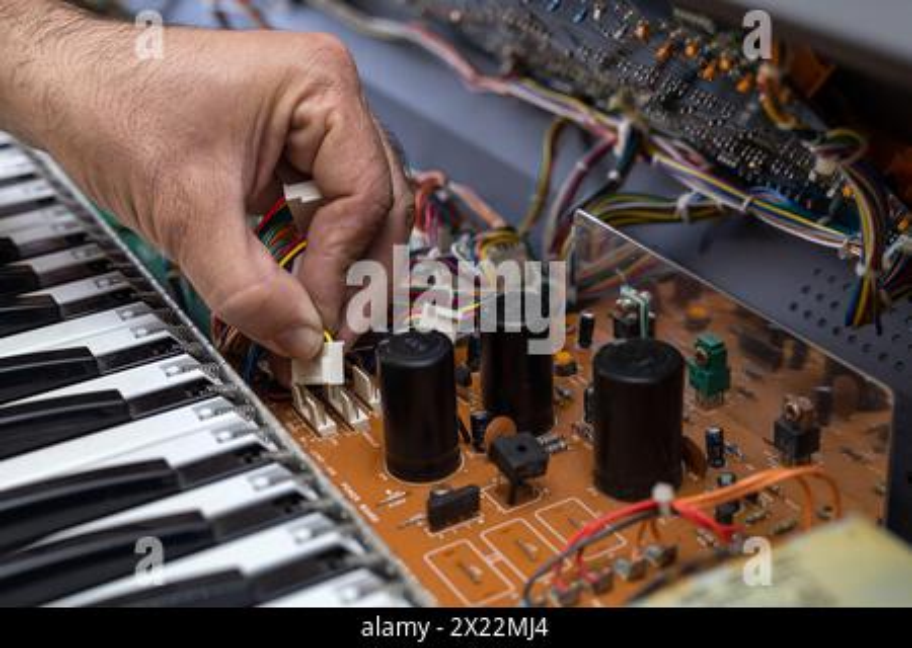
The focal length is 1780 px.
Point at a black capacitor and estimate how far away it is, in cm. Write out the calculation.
Location: (637, 418)
Edges: (635, 499), (641, 339)
Span in the image = sqrt((641 - 635)**2 + (499 - 339)**2) = 160 px
Actual span ~ 3.8 cm
Depth = focal length * actual span / span in the image = 1780 * 3.8 / 160 = 42.3 cm
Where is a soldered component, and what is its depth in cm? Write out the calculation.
Location: (517, 460)
Edges: (515, 503), (517, 434)
Span in the image = sqrt((517 - 515)**2 + (503 - 434)**2) = 69 px
Actual span ~ 1.7 cm
Depth = focal length * actual span / span in the image = 1780 * 1.7 / 69 = 43.9 cm
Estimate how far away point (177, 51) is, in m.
0.457
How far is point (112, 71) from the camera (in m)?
0.460
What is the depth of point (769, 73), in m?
0.425
